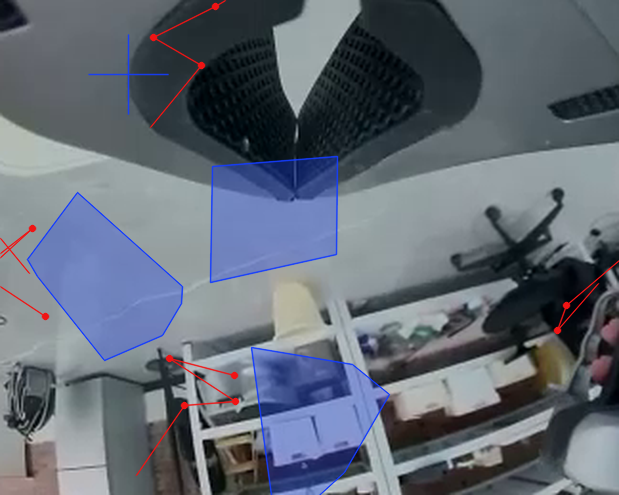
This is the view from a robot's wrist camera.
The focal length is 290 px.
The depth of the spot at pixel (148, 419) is one hundred ninety-four centimetres.
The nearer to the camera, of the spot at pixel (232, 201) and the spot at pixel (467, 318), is the spot at pixel (232, 201).
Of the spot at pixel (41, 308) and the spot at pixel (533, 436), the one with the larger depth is the spot at pixel (533, 436).
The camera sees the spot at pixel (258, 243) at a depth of one hundred twelve centimetres.
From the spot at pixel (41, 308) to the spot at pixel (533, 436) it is three hundred twenty-one centimetres.
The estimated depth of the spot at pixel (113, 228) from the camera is eighty-five centimetres.
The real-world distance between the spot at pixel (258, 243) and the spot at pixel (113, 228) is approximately fifty-one centimetres.
